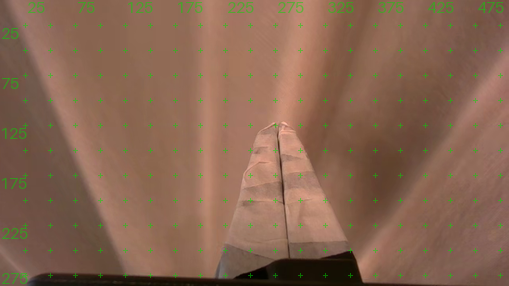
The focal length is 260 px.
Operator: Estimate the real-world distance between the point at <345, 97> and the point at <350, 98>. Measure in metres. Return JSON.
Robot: {"answer_m": 0.006}
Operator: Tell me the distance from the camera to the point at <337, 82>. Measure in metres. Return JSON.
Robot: {"answer_m": 0.353}
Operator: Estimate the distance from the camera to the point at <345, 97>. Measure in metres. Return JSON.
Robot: {"answer_m": 0.357}
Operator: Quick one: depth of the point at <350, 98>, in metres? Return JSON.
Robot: {"answer_m": 0.356}
